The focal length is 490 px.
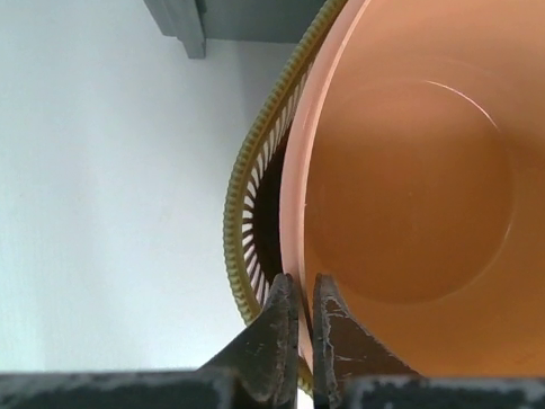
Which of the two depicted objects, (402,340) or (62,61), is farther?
(62,61)

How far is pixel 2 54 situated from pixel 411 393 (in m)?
0.531

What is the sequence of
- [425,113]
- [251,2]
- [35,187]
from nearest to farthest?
1. [425,113]
2. [251,2]
3. [35,187]

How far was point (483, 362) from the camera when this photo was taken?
0.242 meters

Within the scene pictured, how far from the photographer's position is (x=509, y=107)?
0.269 meters

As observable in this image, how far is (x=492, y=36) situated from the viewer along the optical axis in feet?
0.777

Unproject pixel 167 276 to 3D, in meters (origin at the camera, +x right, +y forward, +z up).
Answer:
(-0.100, 0.476, -0.070)

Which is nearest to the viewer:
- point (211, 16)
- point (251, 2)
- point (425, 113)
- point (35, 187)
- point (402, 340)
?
point (402, 340)

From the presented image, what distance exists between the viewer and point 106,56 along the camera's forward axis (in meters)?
0.477

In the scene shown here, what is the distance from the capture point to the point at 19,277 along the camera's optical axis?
469 mm

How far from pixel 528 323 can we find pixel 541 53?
0.473 ft

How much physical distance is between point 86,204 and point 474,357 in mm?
372

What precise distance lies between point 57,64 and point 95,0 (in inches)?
2.76

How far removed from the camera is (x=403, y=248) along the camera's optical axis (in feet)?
0.889

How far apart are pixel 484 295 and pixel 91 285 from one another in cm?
35.8

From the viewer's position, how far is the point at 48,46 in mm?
475

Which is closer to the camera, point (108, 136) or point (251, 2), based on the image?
point (251, 2)

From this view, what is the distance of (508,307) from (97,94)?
1.316 ft

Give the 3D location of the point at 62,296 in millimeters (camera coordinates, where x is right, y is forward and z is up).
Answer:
(-197, 471, -88)

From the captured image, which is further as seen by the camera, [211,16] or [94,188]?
[94,188]

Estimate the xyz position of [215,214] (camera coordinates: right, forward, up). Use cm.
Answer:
(-5.4, 47.9, -1.0)

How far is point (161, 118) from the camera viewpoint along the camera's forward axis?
479mm

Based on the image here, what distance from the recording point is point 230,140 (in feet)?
1.581
